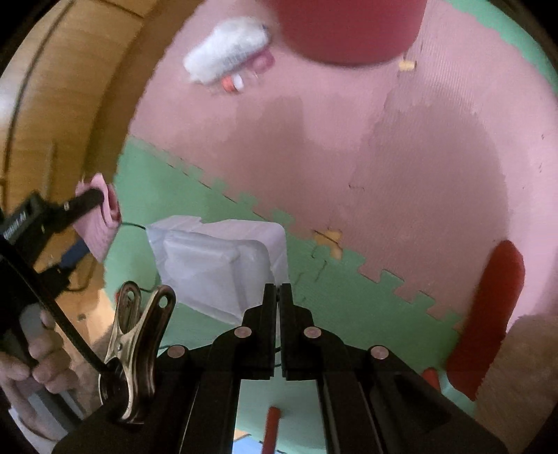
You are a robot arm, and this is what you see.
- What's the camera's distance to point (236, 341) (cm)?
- 7.2 cm
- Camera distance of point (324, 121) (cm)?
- 24.2 cm
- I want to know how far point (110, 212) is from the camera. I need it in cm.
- 12.2 cm
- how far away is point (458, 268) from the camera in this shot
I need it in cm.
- 19.8 cm
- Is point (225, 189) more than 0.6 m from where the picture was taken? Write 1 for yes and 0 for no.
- 0
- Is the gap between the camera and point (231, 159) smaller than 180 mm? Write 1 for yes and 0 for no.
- 0
